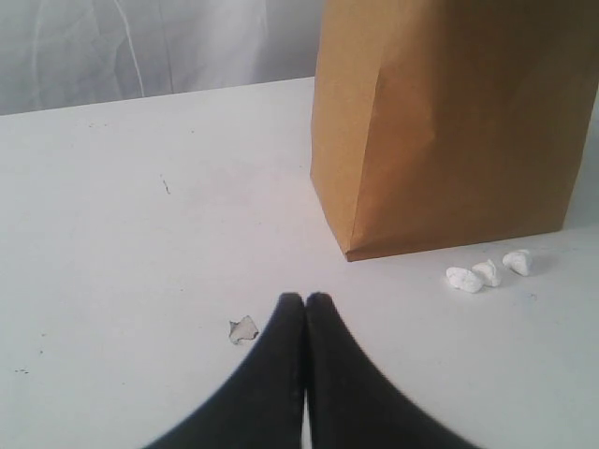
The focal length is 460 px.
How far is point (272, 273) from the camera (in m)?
0.381
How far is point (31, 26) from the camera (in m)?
0.661
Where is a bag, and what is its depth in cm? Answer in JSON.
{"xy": [454, 103], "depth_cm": 31.2}
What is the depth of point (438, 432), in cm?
6.3
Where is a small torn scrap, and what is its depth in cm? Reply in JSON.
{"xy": [244, 329], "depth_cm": 33.1}
